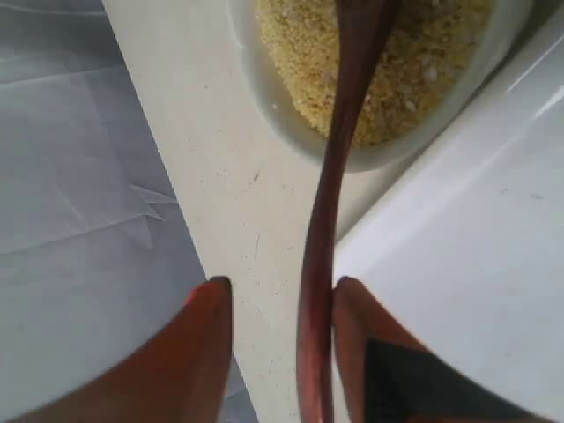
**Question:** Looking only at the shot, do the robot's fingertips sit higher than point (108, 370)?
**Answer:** Yes.

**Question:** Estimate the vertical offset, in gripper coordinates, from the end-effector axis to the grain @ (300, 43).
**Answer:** Up 2.6 inches.

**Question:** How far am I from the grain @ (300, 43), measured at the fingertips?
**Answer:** Roughly 3.9 inches.

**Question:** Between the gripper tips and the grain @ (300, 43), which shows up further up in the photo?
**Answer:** The grain @ (300, 43).

